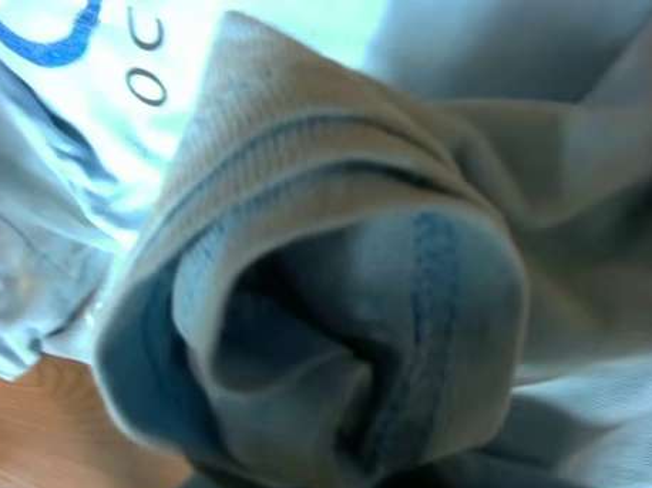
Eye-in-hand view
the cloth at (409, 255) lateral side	right
